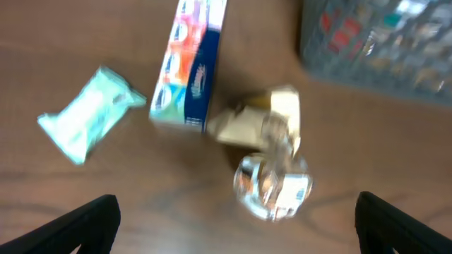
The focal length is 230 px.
### does the gripper need to shift left to line up with the crumpled packet at 272,177
Answer yes or no.
No.

### How far must you still advance to be level with the crumpled packet at 272,177 in centimeters? Just the number.
15.0

